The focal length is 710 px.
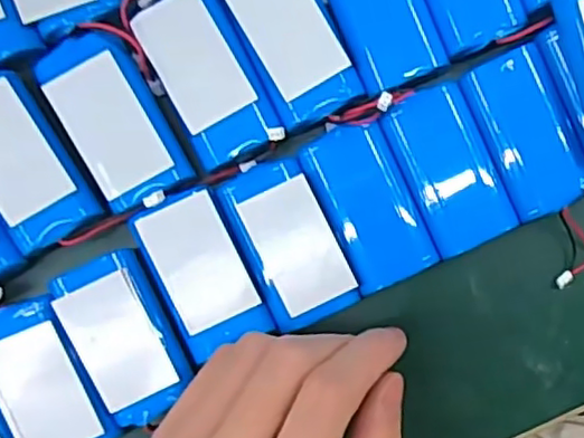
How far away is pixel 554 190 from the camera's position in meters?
0.289

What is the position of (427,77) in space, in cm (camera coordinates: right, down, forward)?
(5.7, -5.8, 29.7)

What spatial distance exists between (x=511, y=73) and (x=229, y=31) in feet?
0.378

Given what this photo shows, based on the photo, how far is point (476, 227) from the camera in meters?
0.295

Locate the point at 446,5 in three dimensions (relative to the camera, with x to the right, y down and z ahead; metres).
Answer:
(0.065, -0.087, 0.299)

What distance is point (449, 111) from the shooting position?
297 millimetres

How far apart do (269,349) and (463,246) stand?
0.096 meters

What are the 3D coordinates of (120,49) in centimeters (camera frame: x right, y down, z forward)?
(-6.4, -6.4, 30.5)

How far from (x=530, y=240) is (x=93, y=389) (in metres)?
0.193

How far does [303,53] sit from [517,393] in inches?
6.70

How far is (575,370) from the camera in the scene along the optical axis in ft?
0.976

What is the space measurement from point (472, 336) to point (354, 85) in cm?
11.8

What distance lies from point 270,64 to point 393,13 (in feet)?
0.179

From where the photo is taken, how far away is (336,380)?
22.9 cm

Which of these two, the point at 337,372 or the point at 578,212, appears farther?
the point at 578,212

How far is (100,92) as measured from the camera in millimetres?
302

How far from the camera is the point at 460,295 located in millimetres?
305

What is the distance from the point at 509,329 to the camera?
30.2cm

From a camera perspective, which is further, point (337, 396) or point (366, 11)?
point (366, 11)

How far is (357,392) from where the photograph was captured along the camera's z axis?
0.770 ft
